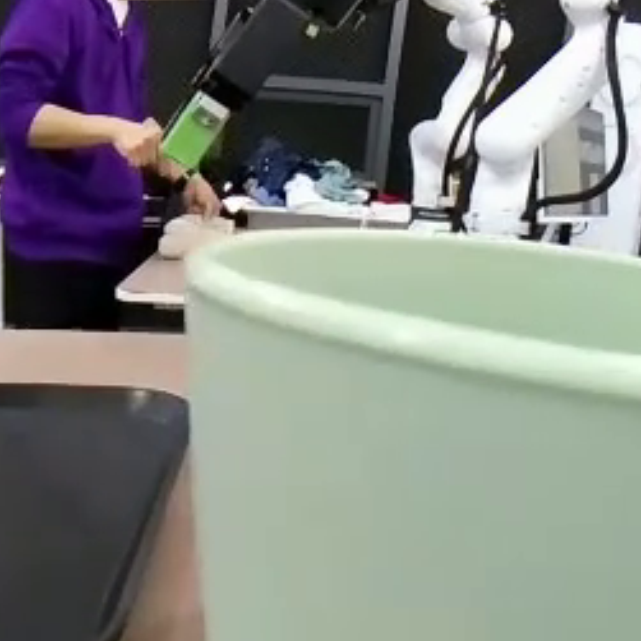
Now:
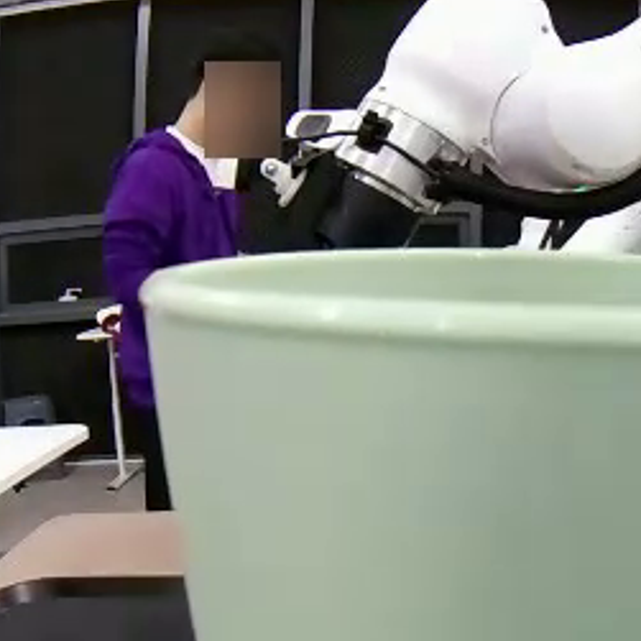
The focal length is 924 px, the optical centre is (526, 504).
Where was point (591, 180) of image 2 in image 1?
out of view
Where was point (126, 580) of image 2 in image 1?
out of view
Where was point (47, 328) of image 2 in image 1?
out of view
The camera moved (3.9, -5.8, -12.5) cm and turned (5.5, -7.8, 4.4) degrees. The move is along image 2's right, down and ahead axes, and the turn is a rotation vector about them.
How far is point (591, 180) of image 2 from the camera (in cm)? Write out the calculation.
Match in image 1: out of view, so can't triangulate
Depth by eye ≈ 56.2 cm
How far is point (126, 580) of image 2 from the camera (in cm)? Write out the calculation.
Match in image 1: out of view, so can't triangulate
Depth by eye ≈ 68.3 cm
